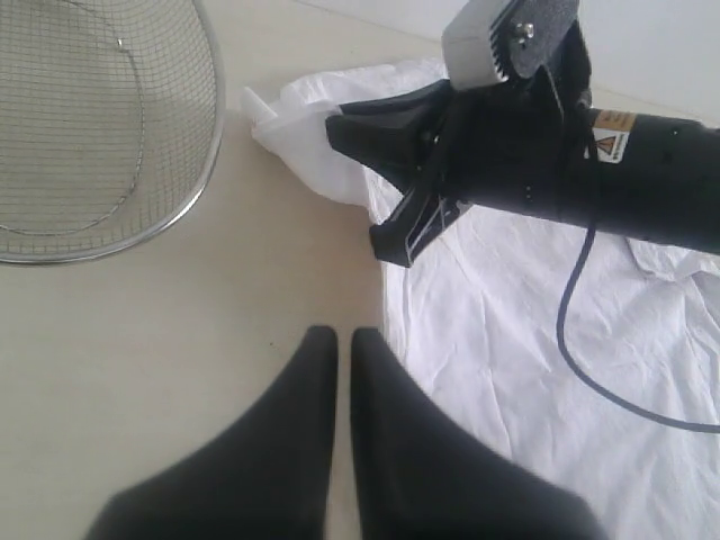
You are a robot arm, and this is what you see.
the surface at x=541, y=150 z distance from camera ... 24.3 cm
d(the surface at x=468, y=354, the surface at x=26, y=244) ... 31.9 cm
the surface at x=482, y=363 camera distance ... 43.7 cm
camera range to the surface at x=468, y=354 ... 43.6 cm
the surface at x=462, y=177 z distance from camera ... 26.4 cm
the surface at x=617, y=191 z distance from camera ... 23.5 cm
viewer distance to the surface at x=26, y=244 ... 35.0 cm
